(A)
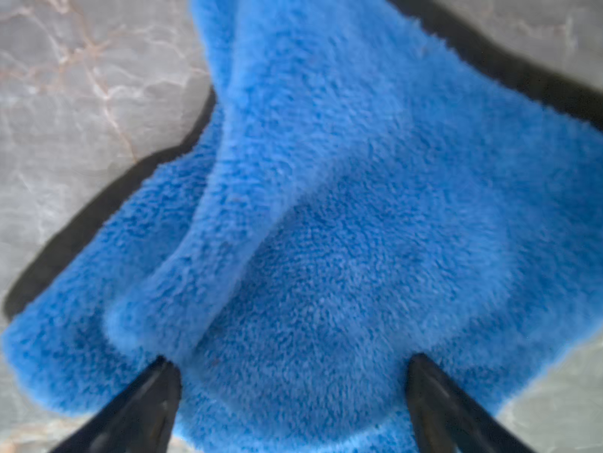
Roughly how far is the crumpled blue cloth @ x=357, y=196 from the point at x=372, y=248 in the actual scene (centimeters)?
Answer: approx. 1.7 cm
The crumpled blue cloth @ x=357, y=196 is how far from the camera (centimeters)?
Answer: approx. 8.6 cm
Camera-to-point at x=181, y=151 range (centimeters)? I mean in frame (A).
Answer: approx. 9.2 cm
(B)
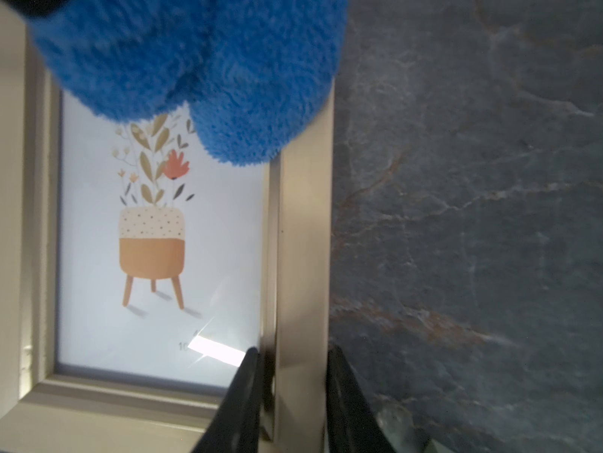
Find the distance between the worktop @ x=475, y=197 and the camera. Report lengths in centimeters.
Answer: approx. 9.8 cm
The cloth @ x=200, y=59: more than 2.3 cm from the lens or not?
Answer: yes
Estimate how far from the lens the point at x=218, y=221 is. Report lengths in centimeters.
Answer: approx. 10.4 cm
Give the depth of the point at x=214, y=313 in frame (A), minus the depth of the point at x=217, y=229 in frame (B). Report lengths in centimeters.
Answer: -2.4 cm
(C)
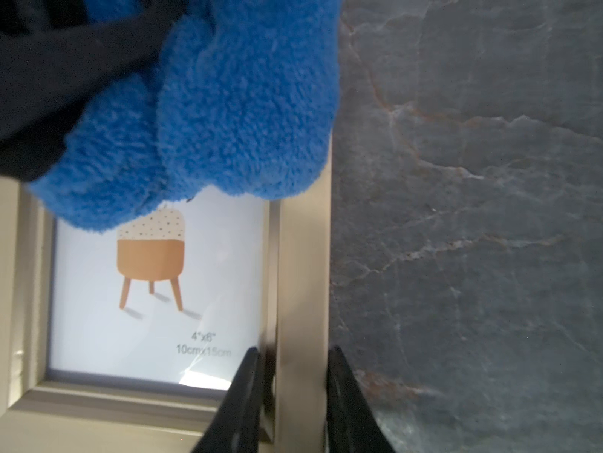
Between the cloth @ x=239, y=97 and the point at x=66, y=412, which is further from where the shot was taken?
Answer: the point at x=66, y=412
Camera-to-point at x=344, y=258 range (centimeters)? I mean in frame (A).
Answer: approx. 8.6 cm
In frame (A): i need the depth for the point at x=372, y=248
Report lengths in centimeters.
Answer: approx. 8.7 cm
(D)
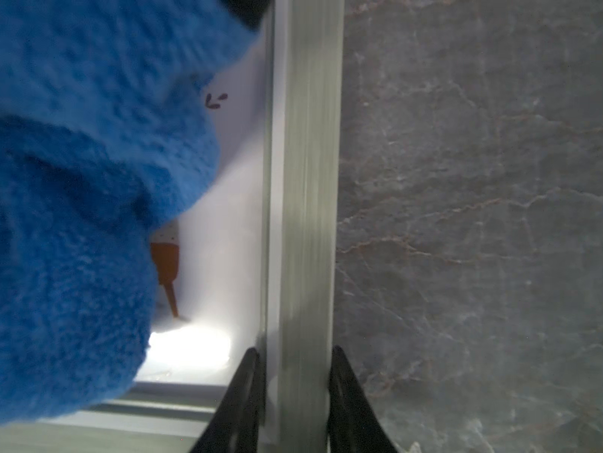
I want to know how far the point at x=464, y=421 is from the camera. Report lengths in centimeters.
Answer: approx. 10.6 cm
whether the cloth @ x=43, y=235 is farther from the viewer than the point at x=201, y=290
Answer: no
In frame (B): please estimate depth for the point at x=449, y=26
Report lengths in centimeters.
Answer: approx. 9.8 cm
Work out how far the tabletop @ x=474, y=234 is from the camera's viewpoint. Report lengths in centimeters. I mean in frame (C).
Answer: approx. 10.1 cm
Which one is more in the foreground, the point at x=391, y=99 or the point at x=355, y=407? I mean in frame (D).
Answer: the point at x=355, y=407
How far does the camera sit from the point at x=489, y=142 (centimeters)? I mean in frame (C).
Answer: approx. 10.2 cm
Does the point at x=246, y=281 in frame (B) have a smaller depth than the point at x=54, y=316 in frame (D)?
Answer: no
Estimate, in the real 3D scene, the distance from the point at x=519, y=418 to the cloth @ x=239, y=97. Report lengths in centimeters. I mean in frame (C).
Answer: approx. 13.9 cm
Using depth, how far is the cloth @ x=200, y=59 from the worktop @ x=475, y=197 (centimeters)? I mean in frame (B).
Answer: approx. 10.0 cm
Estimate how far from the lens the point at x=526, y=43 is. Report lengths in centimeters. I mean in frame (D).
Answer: approx. 9.7 cm
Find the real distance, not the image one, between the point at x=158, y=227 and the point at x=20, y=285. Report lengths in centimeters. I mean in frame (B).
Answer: approx. 6.0 cm
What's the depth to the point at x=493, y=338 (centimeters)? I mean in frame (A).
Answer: approx. 9.1 cm
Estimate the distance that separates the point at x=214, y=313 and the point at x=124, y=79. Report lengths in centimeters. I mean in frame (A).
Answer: approx. 8.4 cm
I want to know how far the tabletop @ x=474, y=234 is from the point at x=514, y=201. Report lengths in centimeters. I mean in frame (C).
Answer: approx. 1.9 cm
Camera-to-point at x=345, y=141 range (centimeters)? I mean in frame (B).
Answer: approx. 10.3 cm
